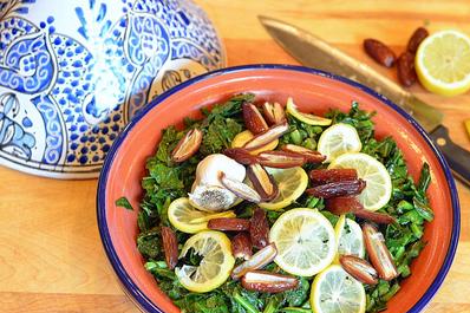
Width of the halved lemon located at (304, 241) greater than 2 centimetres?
Yes
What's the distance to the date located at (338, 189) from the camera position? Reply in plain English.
The date located at (338, 189) sits about 68.5 centimetres away.
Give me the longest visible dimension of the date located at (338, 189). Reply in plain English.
That's around 4.2 centimetres.
